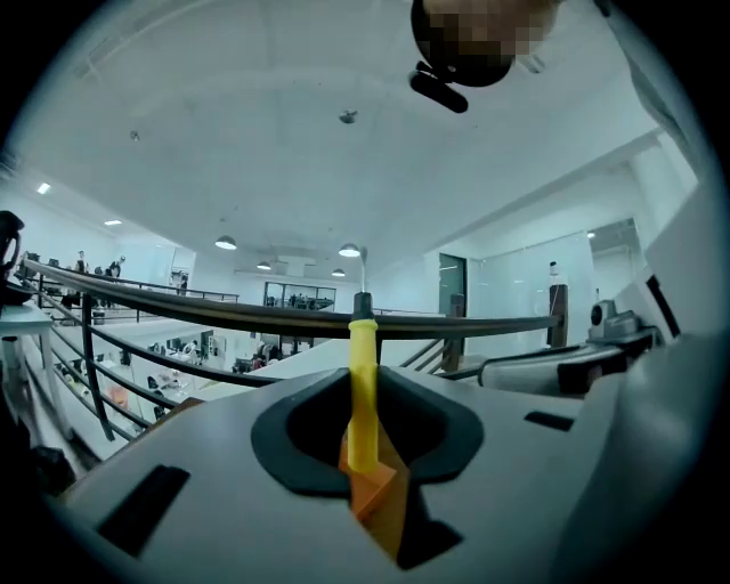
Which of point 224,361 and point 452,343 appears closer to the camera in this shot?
point 452,343

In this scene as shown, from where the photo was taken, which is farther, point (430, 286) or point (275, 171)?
point (430, 286)

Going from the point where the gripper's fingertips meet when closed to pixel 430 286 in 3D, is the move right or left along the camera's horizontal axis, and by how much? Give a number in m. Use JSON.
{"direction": "right", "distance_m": 1.362}

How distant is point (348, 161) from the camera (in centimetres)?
239.1

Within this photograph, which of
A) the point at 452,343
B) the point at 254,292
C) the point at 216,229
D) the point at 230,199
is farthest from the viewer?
the point at 254,292

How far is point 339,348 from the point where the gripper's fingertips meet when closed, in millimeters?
2057

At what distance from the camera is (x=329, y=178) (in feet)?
8.82

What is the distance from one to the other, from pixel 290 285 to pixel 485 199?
517.2cm

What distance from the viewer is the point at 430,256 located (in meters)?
3.52

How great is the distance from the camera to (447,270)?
3.63 m

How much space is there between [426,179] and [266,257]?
477.1 centimetres

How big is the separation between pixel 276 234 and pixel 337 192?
2.10 m

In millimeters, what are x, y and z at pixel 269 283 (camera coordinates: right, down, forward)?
(-2900, -129, 4888)

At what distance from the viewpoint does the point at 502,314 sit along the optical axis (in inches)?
124.02

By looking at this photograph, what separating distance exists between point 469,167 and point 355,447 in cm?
295.3

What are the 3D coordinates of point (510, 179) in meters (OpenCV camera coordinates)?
(1.669, -1.239, 1.423)

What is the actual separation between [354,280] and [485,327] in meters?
5.24

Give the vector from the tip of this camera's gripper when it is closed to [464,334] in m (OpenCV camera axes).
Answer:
(0.370, 0.125, 0.476)

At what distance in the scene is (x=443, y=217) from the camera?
250.7 cm

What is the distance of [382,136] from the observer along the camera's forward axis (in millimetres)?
1972

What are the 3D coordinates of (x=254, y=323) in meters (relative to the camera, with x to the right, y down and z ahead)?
(-0.285, 0.093, 0.400)

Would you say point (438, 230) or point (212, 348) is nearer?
point (438, 230)

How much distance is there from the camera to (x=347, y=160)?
2.36m

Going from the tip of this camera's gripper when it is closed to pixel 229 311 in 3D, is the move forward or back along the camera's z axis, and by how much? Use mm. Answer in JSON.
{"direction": "forward", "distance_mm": 269}

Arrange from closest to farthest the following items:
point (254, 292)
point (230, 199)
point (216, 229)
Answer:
1. point (230, 199)
2. point (216, 229)
3. point (254, 292)

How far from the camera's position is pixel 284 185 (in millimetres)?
2697

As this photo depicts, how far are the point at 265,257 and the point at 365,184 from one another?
3.79 meters
